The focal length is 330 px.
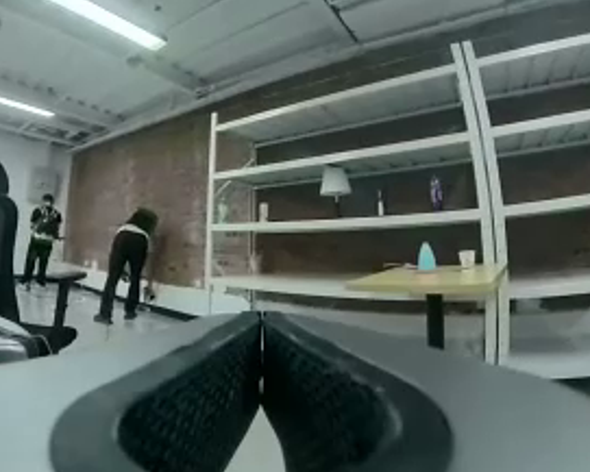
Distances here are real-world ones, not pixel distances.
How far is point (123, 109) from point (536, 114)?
204.57 inches

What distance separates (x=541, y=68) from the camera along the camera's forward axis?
1602mm

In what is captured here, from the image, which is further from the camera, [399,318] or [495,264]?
[399,318]

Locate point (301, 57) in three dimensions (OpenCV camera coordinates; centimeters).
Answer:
(8.4, -164.8, 276.4)

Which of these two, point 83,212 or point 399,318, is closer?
point 399,318

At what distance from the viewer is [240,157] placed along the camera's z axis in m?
3.262

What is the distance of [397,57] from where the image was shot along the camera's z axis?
244.7 cm

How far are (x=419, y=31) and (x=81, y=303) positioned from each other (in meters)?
4.857

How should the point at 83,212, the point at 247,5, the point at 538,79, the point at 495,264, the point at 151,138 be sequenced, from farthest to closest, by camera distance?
the point at 83,212 > the point at 151,138 > the point at 247,5 > the point at 538,79 > the point at 495,264

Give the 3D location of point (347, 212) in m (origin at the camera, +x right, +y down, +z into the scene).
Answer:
(0.427, -0.186, 2.695)

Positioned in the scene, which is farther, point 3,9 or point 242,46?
point 242,46

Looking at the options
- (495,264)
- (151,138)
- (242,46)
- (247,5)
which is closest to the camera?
(495,264)

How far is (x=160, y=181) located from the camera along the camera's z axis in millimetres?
3944

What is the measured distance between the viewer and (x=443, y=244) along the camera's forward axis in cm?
230.8

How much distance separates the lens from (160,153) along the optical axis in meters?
3.977

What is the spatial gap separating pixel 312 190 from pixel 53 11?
2.880 meters

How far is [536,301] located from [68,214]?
678.4cm

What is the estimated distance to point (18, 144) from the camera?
4.595 metres

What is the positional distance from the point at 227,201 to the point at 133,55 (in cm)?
179.5

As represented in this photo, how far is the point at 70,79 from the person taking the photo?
130.47 inches

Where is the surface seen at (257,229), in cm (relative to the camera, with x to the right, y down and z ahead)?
(-26.0, -4.1, 234.1)

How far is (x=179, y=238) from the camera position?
3.713 m

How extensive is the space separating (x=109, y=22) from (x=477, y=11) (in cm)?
278.5
